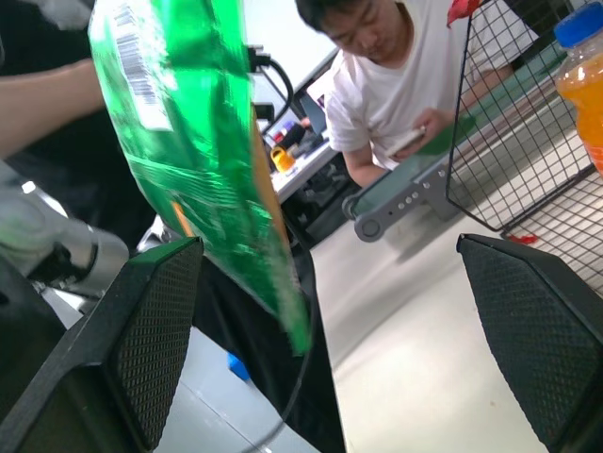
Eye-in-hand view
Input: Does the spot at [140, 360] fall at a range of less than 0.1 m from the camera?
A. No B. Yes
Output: B. Yes
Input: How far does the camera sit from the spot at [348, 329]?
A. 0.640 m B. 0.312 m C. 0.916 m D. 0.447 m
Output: D. 0.447 m
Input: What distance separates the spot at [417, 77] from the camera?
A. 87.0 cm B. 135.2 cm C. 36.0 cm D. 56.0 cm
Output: A. 87.0 cm
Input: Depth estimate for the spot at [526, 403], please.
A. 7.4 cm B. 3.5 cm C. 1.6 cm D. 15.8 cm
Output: A. 7.4 cm
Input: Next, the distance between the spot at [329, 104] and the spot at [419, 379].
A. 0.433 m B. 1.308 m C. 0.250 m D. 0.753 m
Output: D. 0.753 m
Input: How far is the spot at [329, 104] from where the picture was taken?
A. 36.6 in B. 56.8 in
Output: A. 36.6 in
